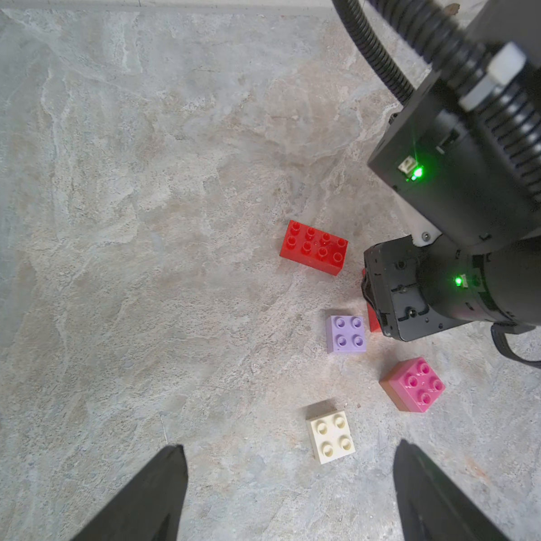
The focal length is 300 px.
How big is the gap between the gripper tips and the cream brick near (332, 436)? Roughly is fine.
roughly 0.17 metres

Is my hand nearer to the oblong red brick near (313, 247) or to the lilac brick near (345, 334)?
the lilac brick

Which way to the brown brick near (391, 393) from the tool tip, left or right?
right

Checking alignment with the pink brick near (417, 385): does the arm go left or right?
right

Is the gripper going to be short of the pink brick near (417, 385) even after moving 0.3 metres in the direction it points? Answer yes or no.
no

